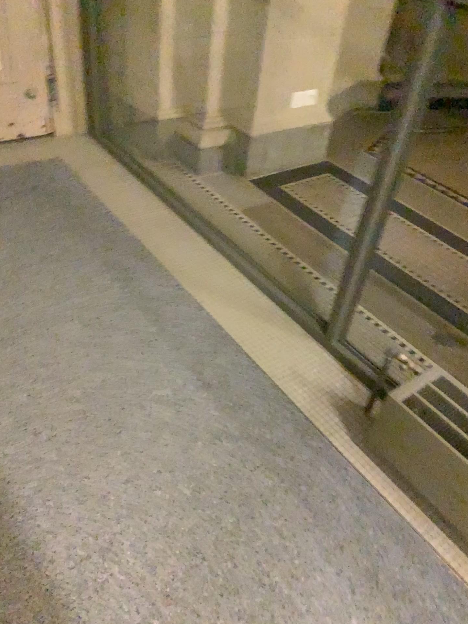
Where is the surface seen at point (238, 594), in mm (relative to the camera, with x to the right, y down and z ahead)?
(12, 662, 1229)

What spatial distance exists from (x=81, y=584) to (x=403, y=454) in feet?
2.83

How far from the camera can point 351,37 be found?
3.46m

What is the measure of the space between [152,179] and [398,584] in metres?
2.15

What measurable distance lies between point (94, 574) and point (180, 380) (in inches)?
25.1

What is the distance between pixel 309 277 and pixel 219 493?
3.69 feet

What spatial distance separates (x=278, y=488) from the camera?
145 centimetres

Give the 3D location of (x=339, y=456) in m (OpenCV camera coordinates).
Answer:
(0.31, 0.43, 1.55)

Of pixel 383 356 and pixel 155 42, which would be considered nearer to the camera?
pixel 383 356

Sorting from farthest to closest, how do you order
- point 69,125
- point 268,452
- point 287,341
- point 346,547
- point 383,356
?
point 69,125 > point 287,341 > point 383,356 > point 268,452 > point 346,547

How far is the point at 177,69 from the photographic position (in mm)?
2700

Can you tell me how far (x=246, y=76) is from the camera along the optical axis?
271cm

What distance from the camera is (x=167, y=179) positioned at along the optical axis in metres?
2.73

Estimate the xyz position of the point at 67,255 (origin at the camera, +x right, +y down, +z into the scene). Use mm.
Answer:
(-695, -235, 2162)

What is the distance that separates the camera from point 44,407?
5.14ft

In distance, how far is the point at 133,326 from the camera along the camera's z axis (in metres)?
1.88

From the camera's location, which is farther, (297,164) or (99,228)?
(297,164)

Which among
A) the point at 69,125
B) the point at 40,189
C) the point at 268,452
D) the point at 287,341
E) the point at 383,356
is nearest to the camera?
the point at 268,452

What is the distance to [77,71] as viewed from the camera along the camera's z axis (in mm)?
2872

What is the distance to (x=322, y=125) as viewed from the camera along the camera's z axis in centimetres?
306

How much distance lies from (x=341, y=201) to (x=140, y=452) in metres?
1.86

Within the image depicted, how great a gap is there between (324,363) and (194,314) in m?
0.51

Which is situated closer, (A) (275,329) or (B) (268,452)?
(B) (268,452)
